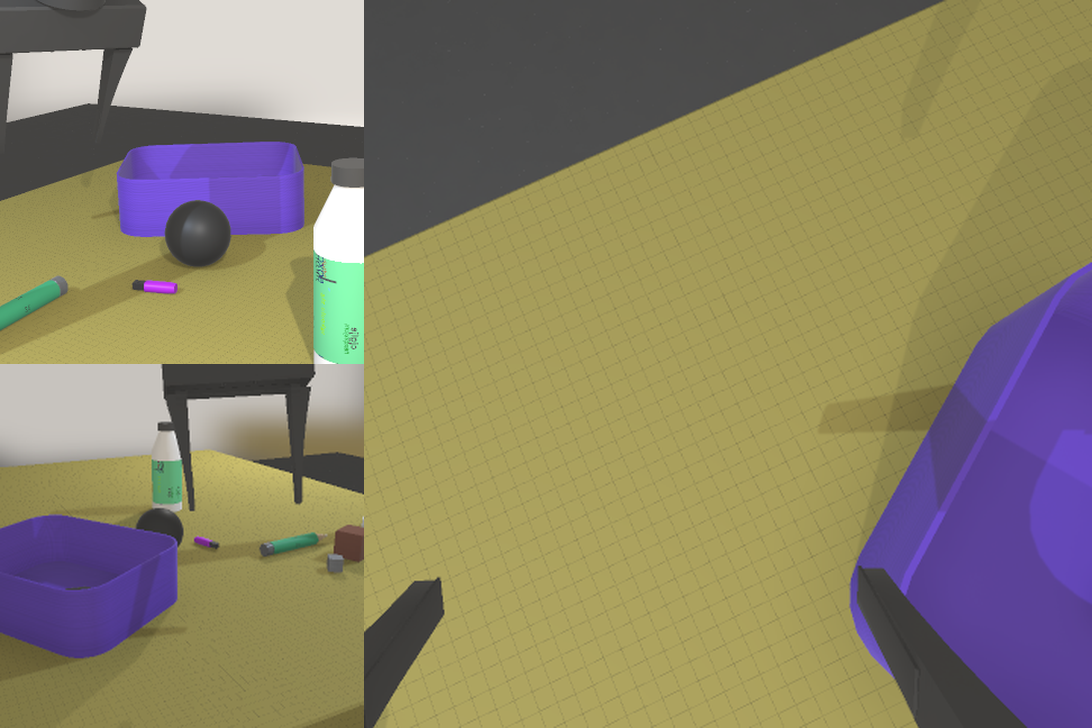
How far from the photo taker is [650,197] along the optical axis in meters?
0.302

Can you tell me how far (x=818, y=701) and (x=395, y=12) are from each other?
1578mm

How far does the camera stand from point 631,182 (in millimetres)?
303

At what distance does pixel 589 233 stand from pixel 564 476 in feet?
0.379

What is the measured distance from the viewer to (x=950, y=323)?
290 millimetres

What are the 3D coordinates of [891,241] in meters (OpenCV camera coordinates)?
(0.076, -0.057, 0.298)

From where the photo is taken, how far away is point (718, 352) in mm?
286

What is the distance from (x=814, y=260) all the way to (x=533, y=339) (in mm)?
136

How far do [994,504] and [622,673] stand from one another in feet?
0.555

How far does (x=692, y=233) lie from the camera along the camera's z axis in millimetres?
298

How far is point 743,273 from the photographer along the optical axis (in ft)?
0.965

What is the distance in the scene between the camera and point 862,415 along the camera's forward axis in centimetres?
28.1

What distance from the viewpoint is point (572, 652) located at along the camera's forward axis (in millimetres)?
257

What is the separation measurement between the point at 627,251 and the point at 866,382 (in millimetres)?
126

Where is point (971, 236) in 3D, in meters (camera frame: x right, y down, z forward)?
(0.112, -0.059, 0.299)

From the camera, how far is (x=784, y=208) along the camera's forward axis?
0.989 feet

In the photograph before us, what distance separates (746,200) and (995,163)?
0.119 m

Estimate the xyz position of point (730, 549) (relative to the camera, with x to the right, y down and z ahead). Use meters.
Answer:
(0.001, 0.079, 0.267)
